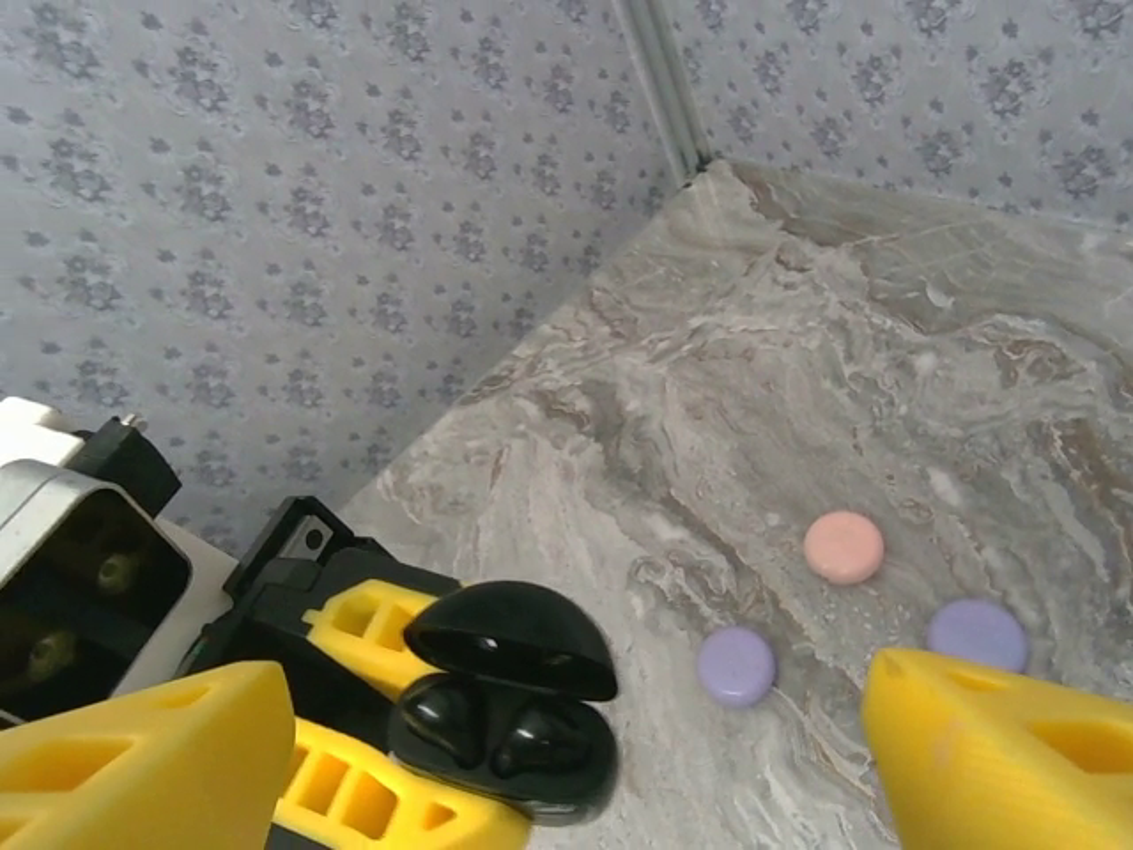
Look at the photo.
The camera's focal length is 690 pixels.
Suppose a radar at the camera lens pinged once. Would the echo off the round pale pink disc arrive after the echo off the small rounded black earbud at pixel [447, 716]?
yes

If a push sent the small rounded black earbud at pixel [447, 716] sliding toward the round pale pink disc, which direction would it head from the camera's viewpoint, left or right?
right

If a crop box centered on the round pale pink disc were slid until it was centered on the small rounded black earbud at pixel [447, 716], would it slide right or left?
left

